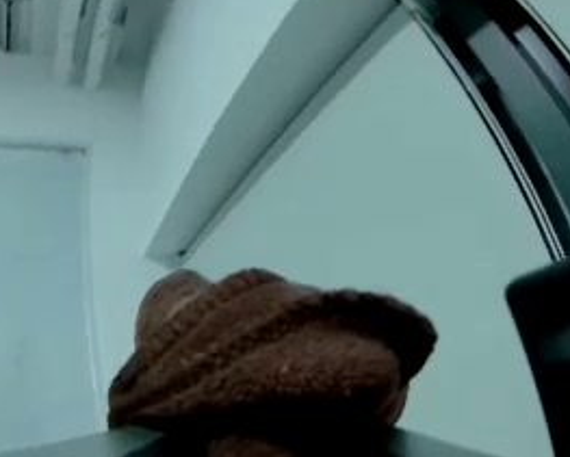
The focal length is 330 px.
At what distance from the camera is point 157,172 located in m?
1.24

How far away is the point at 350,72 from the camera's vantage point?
0.65 metres

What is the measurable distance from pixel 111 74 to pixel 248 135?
4.874 ft

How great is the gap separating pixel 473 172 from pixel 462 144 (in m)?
0.05

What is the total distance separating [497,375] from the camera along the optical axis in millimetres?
390

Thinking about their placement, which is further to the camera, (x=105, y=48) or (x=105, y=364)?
(x=105, y=48)

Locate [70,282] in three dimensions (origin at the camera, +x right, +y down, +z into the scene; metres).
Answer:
(-0.903, 0.222, 1.208)

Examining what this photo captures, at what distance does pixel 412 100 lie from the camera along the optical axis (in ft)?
1.72

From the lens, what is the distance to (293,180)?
0.78 metres

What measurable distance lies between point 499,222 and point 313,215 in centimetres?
38.8

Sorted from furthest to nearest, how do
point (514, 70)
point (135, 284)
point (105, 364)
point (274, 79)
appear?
point (135, 284) → point (105, 364) → point (274, 79) → point (514, 70)

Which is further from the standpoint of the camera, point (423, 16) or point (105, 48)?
point (105, 48)

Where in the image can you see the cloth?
(261, 369)

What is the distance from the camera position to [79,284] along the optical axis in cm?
122.5

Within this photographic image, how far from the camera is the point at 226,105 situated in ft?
2.44

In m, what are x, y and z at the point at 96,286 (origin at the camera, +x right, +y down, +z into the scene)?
(-0.794, 0.242, 1.240)

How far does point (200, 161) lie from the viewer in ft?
2.92

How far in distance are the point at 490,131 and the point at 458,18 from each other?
0.911ft
